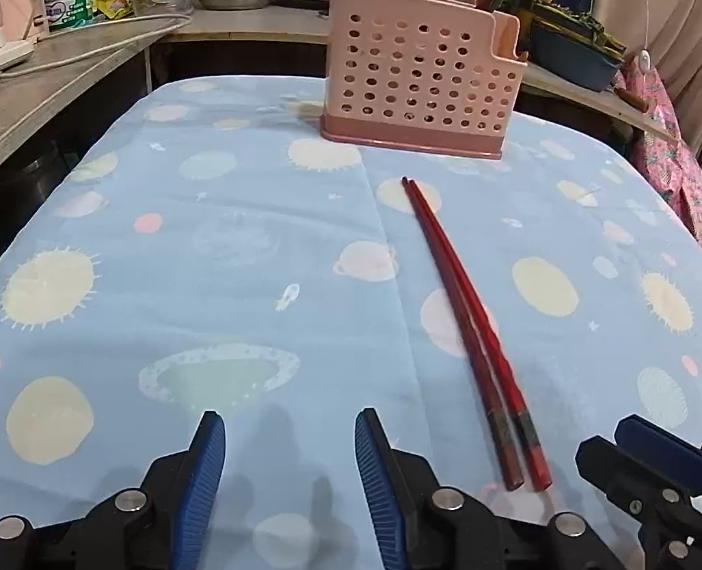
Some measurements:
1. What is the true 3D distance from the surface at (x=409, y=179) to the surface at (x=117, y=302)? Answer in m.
Around 0.236 m.
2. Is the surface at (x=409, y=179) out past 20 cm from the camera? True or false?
True
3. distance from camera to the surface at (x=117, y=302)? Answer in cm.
Maybe 20.3 cm.
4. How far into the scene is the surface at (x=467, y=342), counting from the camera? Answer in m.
I'd estimate 0.218 m.
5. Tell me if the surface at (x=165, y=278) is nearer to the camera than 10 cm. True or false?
False
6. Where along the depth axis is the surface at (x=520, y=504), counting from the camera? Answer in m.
Estimated at 0.159 m.
